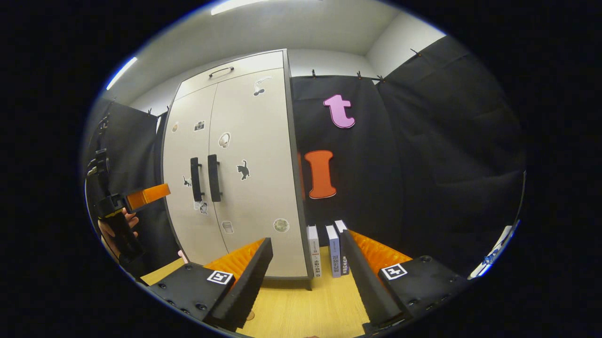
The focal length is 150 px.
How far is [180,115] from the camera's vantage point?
0.391 metres

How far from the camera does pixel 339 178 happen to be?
88.8 cm

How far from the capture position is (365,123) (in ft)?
2.921

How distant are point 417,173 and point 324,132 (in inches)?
26.33

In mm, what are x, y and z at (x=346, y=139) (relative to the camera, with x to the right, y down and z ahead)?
(283, -235, 893)

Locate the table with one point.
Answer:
(301, 310)

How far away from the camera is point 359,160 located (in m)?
0.888

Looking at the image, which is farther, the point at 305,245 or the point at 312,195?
the point at 312,195

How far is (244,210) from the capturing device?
0.361m

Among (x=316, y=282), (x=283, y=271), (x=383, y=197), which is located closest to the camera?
(x=283, y=271)

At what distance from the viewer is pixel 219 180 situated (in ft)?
1.196

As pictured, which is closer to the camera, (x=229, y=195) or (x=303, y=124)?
(x=229, y=195)

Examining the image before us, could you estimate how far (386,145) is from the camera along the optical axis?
886 mm

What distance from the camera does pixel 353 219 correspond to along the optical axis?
887mm

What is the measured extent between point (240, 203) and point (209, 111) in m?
0.342

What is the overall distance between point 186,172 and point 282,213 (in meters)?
0.334

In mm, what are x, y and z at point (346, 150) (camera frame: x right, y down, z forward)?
(279, -152, 890)

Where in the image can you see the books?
(334, 253)

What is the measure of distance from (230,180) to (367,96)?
3.542ft
